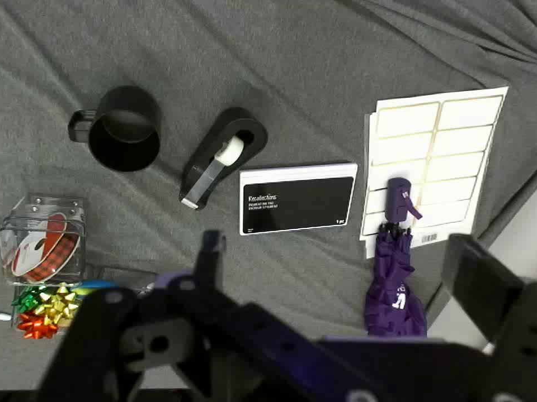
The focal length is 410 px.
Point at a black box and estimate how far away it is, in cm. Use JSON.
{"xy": [297, 199], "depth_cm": 70.0}
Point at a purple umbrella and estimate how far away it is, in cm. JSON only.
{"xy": [394, 278], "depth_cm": 81.1}
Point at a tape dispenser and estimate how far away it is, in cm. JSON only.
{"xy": [223, 156], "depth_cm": 59.2}
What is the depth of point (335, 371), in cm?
7.5
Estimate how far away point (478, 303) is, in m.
0.137
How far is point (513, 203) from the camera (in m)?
0.802
